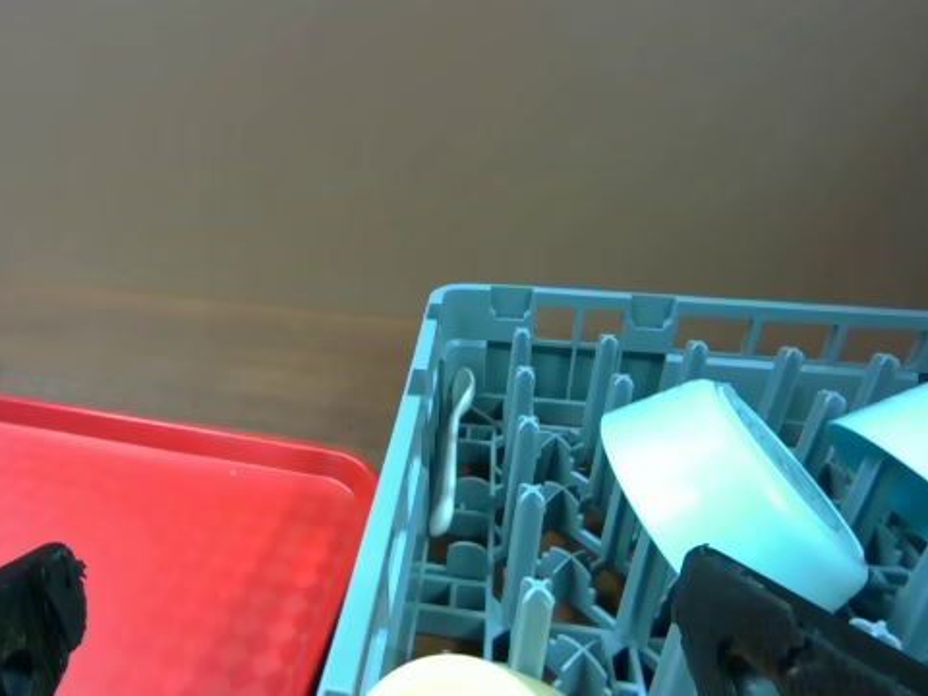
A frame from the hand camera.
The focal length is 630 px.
Input: For the white spoon at [447, 455], what's the left/right correction for the gripper? Measure in inches.
Output: 1.5 right
Input: how far till the fingertips are even with the white spoon at [447, 455]
Measure in inches. Just the number.
Output: 9.5
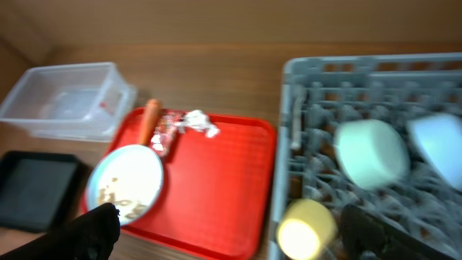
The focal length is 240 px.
Input: For the pale blue bowl at [437, 141], what's the left/right correction for the gripper? Measure in inches.
Output: 11.8 right
Input: how far till the fingertips are even with the pale blue bowl at [437, 141]
Measure in inches. Just the number.
Output: 9.0
